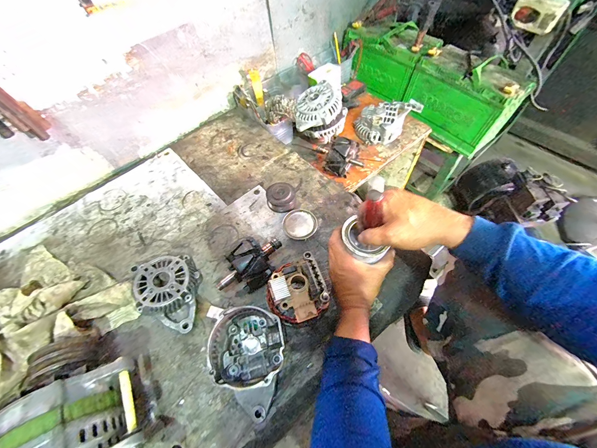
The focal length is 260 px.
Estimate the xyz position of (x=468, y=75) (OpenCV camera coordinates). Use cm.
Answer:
(48.8, -42.7, 73.7)

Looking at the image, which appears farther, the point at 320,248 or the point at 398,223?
the point at 320,248

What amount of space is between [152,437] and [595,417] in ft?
1.969

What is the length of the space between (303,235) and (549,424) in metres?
0.449

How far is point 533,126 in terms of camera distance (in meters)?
1.298

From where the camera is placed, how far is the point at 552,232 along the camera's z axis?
1127 millimetres

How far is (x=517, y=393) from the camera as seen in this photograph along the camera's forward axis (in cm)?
34.2

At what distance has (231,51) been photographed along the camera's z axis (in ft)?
2.436

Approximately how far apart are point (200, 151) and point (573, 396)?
0.851 metres

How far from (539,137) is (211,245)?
5.507 feet

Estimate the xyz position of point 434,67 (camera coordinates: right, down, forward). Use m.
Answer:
(0.418, -0.479, 0.787)

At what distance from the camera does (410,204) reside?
336 millimetres

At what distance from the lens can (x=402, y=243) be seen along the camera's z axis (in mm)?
337

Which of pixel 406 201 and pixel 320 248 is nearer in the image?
pixel 406 201

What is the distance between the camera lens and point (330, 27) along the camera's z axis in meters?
0.905

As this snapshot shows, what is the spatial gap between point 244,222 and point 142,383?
345 millimetres

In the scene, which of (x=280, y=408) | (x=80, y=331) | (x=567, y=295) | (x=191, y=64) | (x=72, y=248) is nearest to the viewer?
(x=567, y=295)

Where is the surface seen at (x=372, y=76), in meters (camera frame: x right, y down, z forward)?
(0.279, -0.559, 0.972)

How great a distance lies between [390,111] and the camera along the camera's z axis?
78.8cm

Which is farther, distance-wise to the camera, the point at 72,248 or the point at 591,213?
the point at 591,213

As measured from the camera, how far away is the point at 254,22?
2.401 feet

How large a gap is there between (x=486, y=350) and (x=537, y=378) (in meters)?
0.056

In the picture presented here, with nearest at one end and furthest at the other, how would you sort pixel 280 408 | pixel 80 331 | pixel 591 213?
pixel 280 408, pixel 80 331, pixel 591 213
